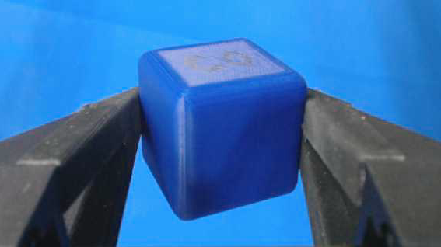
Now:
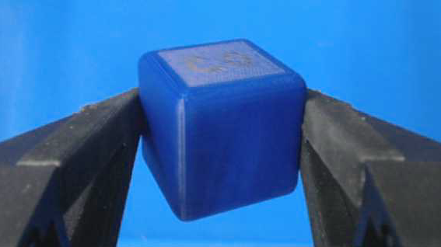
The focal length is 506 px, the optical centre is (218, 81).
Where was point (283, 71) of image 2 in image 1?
moved
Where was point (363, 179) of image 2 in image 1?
on the gripper
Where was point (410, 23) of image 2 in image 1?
hidden
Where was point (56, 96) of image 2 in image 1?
hidden
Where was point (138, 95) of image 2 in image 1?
on the gripper
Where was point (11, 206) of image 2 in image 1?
on the gripper
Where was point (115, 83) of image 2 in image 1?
hidden
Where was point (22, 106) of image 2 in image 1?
hidden
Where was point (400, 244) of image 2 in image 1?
on the gripper
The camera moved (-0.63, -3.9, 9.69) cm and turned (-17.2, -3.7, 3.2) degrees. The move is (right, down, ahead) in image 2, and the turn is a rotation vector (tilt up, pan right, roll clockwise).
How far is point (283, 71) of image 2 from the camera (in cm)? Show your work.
Match in image 1: it moved, so can't triangulate
Estimated depth ≈ 14.3 cm
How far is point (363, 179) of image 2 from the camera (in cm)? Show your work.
Match in image 1: it moves with the camera, so can't triangulate
Estimated depth ≈ 9.6 cm
